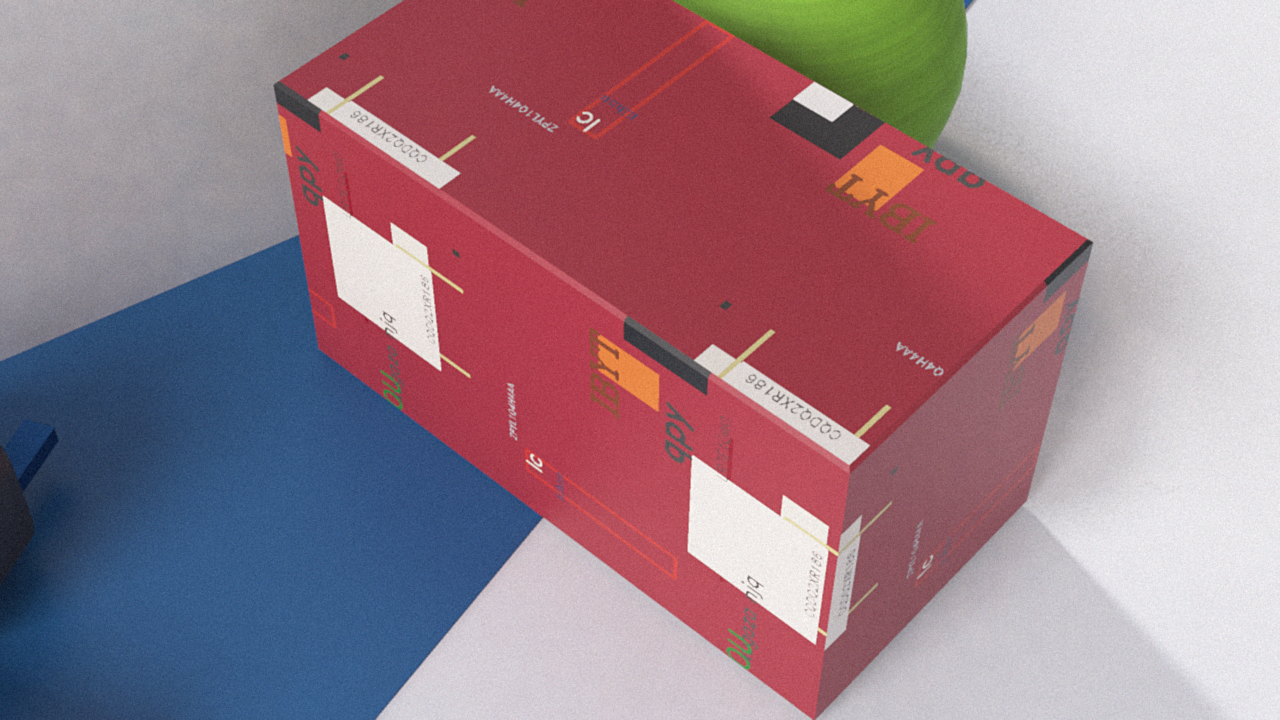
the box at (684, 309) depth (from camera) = 31.6 cm
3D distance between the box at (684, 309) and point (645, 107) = 4.8 cm
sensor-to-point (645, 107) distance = 34.7 cm
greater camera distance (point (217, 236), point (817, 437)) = point (217, 236)
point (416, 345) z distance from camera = 37.2 cm
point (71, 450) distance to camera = 38.8 cm
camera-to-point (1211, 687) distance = 35.6 cm
